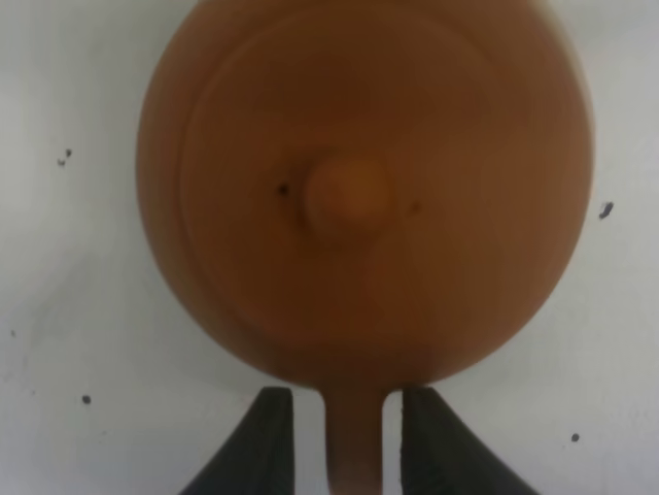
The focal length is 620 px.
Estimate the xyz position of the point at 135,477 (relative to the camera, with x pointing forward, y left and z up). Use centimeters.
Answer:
(16.5, 5.0, -6.0)

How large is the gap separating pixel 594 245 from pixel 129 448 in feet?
0.413

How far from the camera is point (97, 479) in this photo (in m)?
0.166

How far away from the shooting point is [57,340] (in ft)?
0.513

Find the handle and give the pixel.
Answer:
(352, 449)

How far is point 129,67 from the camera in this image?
0.137 meters

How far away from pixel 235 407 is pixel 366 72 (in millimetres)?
86

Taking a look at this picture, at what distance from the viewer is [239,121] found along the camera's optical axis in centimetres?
12.8

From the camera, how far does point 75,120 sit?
0.465 ft

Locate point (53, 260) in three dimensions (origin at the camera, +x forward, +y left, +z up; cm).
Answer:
(15.1, 6.6, -0.3)

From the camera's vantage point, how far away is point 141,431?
0.161 m

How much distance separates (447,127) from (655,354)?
7.8cm

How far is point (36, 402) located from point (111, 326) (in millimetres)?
31

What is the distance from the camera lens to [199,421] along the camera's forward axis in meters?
0.158

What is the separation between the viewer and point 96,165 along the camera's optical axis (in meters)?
0.144
